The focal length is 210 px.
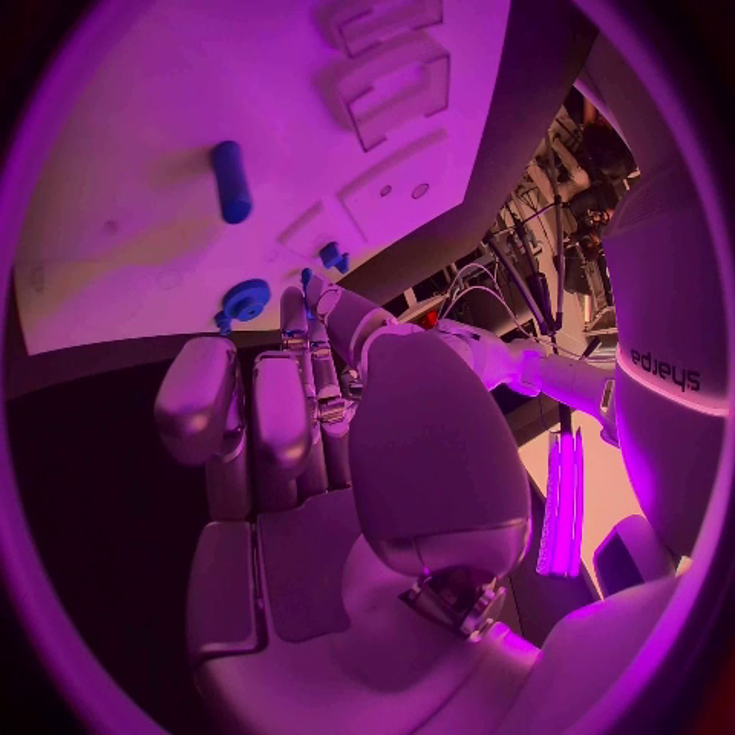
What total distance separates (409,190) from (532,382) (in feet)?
1.398

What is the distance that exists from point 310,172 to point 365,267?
0.238 meters

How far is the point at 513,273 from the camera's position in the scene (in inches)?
21.76

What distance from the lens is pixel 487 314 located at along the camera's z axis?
1.316 m

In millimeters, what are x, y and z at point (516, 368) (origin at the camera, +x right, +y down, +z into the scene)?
(338, 4, 375)

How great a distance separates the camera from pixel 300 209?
0.160 m

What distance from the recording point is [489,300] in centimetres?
130.5

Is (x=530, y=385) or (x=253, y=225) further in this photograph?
(x=530, y=385)

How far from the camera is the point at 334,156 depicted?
126 millimetres

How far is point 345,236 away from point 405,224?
97 mm

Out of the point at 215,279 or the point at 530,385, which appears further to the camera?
the point at 530,385

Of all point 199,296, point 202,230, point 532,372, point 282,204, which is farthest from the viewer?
point 532,372

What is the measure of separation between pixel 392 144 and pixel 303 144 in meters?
0.076

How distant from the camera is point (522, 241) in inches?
21.77

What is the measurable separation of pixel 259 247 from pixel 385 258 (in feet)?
0.821

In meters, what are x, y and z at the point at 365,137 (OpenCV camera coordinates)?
(0.002, -0.118, 0.102)

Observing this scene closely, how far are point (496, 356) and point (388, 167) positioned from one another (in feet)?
1.058

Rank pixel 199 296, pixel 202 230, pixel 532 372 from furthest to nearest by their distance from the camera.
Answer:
pixel 532 372
pixel 199 296
pixel 202 230

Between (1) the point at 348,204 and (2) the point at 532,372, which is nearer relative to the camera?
(1) the point at 348,204

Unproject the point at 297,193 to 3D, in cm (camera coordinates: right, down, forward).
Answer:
(-5.2, -11.4, 14.3)

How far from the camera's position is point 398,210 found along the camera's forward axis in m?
0.227

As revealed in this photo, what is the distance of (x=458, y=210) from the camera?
0.301m

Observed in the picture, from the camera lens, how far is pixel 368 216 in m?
0.212
